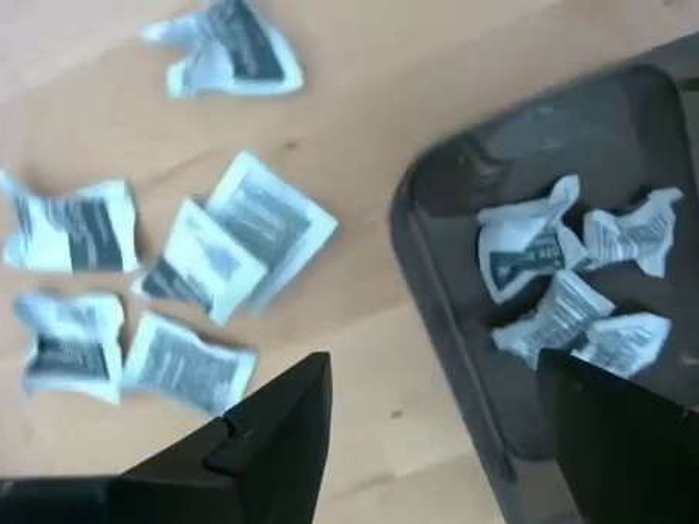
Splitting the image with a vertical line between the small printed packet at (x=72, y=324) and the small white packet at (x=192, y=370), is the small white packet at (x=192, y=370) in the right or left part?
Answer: Right.
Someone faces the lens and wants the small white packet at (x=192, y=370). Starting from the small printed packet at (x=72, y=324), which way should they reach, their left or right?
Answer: Left.
